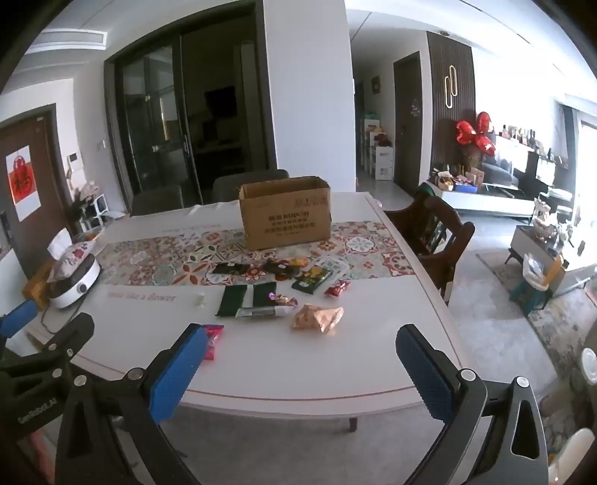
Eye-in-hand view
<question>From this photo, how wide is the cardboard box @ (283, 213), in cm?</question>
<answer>~22.7cm</answer>
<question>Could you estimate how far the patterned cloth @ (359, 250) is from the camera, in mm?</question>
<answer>~595mm</answer>
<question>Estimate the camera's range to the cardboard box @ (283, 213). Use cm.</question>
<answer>~57.3cm</answer>
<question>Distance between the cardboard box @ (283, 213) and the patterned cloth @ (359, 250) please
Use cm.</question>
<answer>~22.1cm</answer>
